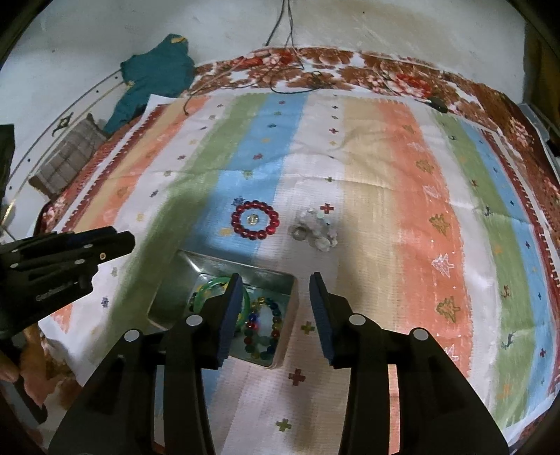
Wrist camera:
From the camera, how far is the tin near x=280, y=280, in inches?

8.4 inches

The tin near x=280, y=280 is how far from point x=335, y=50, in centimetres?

92.9 centimetres

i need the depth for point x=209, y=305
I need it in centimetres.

8.9 centimetres

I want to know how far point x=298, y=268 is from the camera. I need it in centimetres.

27.2 centimetres

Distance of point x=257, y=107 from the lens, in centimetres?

52.9 centimetres

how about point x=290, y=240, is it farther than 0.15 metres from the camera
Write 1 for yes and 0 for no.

1

